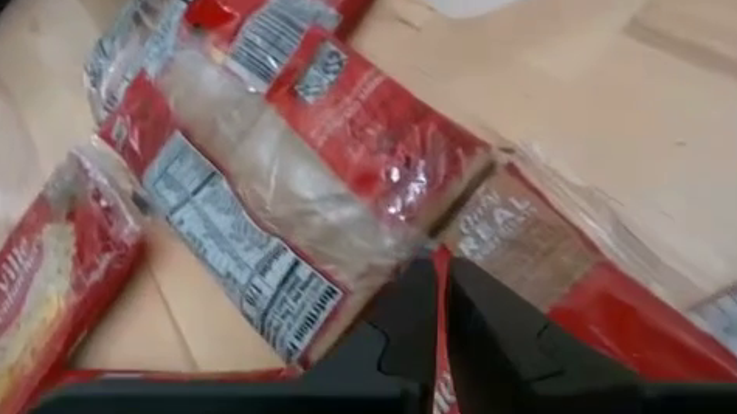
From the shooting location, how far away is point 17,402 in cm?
25.3

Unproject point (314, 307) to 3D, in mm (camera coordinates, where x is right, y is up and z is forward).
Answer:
(-17, -32, 160)

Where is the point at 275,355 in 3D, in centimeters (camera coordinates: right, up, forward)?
(-3.5, -5.6, 19.3)

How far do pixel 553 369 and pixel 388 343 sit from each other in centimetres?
2.1

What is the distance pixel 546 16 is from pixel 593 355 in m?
0.147

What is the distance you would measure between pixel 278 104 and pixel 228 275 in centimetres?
6.5

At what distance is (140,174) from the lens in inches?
8.51

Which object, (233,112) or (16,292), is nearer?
(233,112)

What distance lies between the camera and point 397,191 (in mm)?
159

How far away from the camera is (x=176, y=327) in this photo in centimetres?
22.8

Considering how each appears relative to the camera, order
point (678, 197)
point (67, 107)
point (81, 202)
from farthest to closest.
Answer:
point (67, 107), point (81, 202), point (678, 197)

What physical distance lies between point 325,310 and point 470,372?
8.0 centimetres

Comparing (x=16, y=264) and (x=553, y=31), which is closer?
(x=553, y=31)

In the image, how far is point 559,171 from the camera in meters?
0.156

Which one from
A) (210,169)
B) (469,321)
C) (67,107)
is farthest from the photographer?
(67,107)

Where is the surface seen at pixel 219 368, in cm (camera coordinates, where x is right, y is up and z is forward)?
(-5.9, -6.5, 20.6)

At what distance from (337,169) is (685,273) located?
10.7 centimetres

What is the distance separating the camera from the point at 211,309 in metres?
0.219

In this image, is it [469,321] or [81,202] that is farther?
[81,202]

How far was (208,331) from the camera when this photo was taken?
0.708 feet

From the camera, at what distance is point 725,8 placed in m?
0.144

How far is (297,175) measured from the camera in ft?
0.577

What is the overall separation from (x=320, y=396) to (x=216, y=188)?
167 mm
